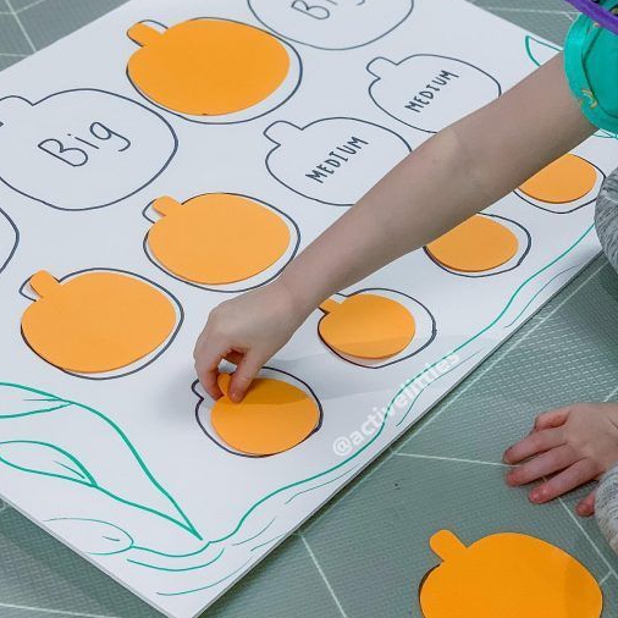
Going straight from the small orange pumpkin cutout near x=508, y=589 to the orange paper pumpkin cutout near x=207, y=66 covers 0.6m.
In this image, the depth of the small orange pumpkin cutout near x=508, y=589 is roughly 1.3m.
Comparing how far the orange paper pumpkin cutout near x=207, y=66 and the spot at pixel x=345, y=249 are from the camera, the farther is the orange paper pumpkin cutout near x=207, y=66.
